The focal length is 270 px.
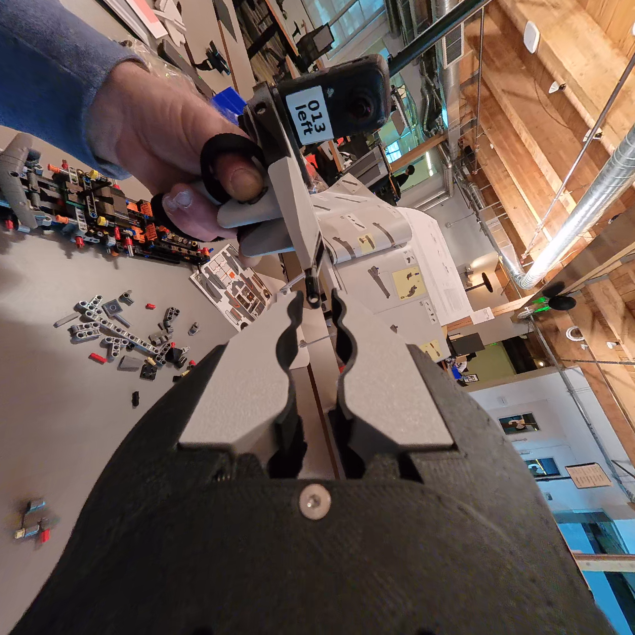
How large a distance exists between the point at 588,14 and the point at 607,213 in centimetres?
210.5

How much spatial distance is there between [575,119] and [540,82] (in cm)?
86.3

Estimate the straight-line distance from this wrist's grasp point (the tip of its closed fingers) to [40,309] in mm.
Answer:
295

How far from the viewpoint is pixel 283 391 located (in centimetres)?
7.6

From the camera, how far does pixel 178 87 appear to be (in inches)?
7.00

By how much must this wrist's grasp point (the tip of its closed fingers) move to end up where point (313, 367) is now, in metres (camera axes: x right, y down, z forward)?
(-0.011, 0.142, 0.520)

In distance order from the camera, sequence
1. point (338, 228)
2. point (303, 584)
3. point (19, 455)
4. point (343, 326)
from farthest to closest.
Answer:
point (338, 228)
point (19, 455)
point (343, 326)
point (303, 584)

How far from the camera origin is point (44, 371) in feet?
0.81

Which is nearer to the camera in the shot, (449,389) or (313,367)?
(449,389)

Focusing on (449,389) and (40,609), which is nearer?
(40,609)

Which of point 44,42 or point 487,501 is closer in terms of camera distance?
point 487,501

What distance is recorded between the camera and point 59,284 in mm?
283

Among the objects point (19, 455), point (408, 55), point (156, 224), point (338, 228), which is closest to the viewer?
point (19, 455)

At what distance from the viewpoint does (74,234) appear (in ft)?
0.98

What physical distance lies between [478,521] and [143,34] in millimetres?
885

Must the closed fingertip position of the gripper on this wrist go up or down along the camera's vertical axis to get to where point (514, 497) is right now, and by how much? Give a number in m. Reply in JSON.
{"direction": "down", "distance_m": 0.051}

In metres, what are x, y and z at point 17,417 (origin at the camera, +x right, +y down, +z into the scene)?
(-0.252, 0.084, 0.224)

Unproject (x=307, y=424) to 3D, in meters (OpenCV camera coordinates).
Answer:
(-0.021, 0.228, 0.567)

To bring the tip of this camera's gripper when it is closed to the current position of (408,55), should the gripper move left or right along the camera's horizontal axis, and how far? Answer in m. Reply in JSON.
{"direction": "right", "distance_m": 0.318}

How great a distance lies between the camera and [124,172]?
20.8cm

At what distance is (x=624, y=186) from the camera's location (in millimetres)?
2329

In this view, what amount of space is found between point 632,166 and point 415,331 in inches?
117.79

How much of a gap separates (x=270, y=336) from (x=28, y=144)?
38.1 centimetres

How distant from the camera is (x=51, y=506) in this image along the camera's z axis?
0.730 feet

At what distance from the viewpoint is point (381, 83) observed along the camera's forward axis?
0.633ft

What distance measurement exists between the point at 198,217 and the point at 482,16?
19.291 ft

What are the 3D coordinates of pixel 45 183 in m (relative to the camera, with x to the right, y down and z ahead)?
(-0.303, -0.149, 0.297)
